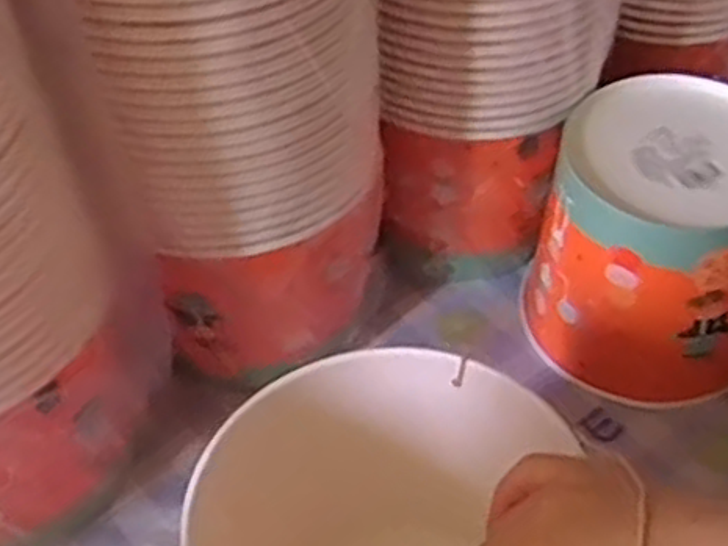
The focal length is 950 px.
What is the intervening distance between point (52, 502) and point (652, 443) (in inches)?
13.27

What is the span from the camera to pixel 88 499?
1.719 feet

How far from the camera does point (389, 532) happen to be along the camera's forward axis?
46.7 cm

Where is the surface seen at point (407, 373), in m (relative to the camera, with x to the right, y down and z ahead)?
(0.020, 0.046, 0.433)

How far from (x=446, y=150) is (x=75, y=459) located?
0.849 ft

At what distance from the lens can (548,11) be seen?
1.605ft

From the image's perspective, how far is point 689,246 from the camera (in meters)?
0.488

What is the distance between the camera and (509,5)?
483 mm

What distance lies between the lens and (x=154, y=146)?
16.96 inches

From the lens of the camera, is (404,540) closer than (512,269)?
Yes

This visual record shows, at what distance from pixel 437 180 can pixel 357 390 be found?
17.9 centimetres

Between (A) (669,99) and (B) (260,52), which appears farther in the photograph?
(A) (669,99)

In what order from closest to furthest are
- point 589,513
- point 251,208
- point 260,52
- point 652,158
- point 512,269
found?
1. point 589,513
2. point 260,52
3. point 251,208
4. point 652,158
5. point 512,269

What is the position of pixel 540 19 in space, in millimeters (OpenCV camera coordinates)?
(91, -129, 491)

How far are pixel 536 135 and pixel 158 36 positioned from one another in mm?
239

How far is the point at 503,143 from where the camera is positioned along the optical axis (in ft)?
1.801

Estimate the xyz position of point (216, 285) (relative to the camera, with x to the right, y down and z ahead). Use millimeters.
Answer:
(-75, 7, 502)

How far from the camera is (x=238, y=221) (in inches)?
18.37

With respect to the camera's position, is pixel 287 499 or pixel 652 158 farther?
pixel 652 158

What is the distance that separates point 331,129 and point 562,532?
0.230 m

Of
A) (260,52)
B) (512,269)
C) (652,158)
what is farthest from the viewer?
(512,269)

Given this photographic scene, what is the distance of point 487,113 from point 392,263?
13.2 cm

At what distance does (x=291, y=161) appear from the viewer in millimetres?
457
